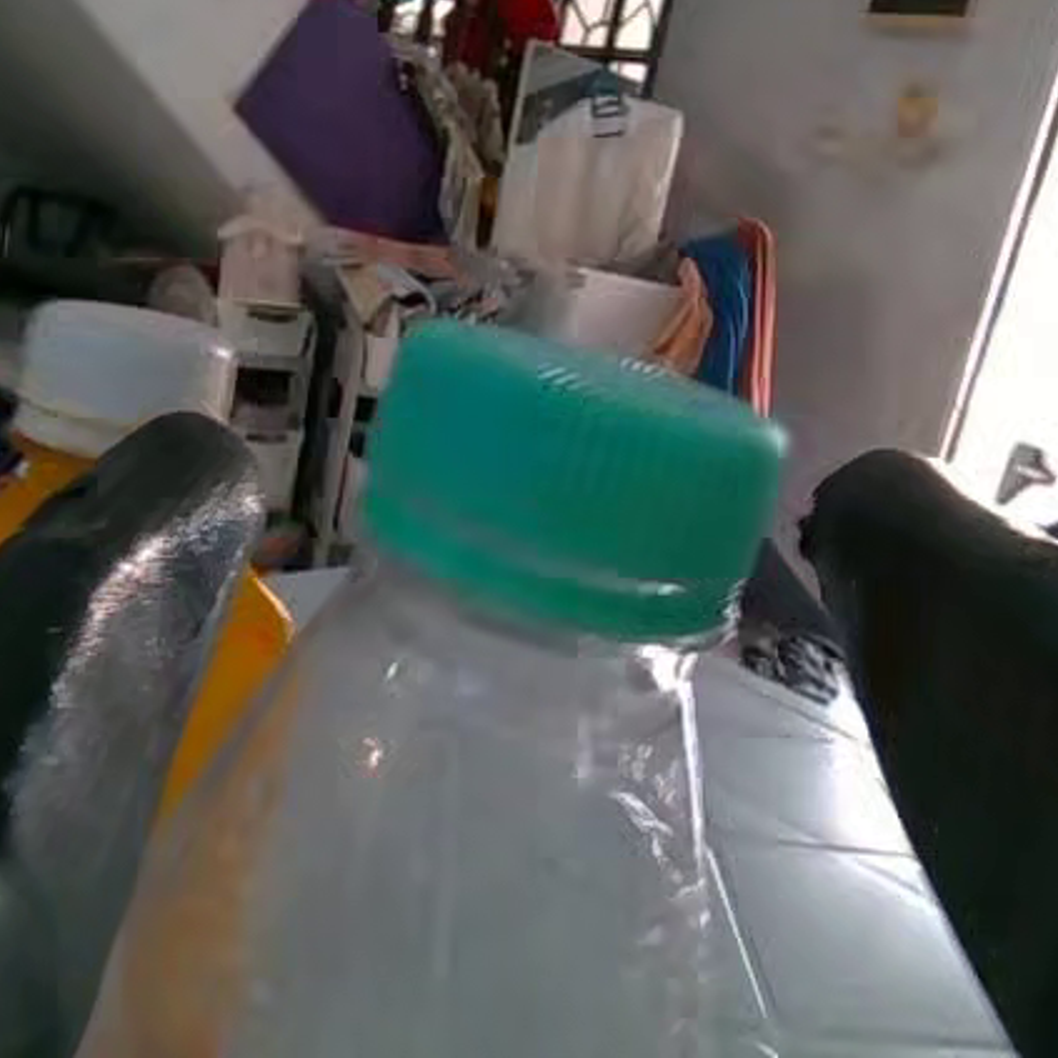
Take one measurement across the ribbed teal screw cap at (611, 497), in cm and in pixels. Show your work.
Real size ≈ 3.5 cm
Opposite edges: (374, 438), (760, 534)
Size in pixels = √((760 - 374)² + (534 - 438)²) = 398 px
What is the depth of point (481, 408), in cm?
8.2
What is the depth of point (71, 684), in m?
0.062
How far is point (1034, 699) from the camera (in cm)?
6.8
